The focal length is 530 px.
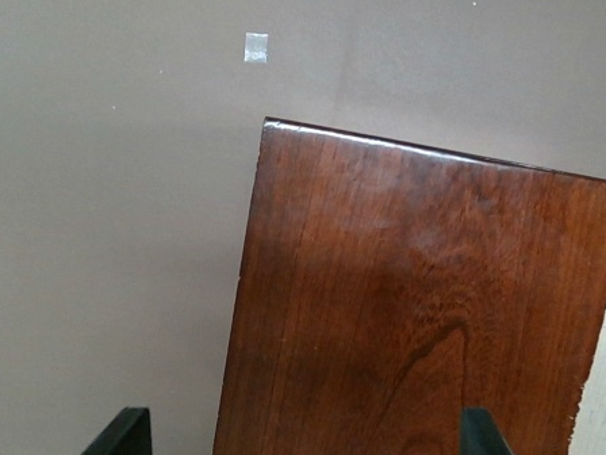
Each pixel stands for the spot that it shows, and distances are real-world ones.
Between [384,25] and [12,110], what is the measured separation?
0.408 meters

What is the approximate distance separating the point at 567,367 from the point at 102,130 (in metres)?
0.502

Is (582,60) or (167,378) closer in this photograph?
(582,60)

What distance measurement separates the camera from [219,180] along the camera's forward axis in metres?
0.575

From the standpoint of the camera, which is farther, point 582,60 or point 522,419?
point 582,60

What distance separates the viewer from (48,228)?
600 millimetres

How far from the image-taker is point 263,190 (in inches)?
14.15

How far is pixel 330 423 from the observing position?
0.377 m

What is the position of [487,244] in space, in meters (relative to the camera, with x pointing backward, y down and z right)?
(-0.348, 0.012, 0.126)

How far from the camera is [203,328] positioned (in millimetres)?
598

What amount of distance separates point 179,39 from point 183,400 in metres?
0.399

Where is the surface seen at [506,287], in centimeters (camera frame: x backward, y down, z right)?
(-35.1, 4.1, 14.0)

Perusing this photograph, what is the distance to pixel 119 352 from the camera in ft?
2.005

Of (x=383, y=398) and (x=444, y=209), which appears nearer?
(x=444, y=209)

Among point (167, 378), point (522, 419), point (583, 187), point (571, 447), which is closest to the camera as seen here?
point (583, 187)

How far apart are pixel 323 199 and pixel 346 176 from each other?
0.072 feet

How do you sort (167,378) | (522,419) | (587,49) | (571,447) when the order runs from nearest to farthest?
(522,419), (571,447), (587,49), (167,378)

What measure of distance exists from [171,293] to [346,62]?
0.316 metres

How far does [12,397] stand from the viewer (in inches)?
24.86

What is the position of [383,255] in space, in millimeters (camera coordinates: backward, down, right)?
(-357, 19, 55)

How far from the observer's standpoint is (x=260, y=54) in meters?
0.551

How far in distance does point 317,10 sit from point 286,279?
31.4cm

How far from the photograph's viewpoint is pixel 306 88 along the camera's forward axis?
552 mm
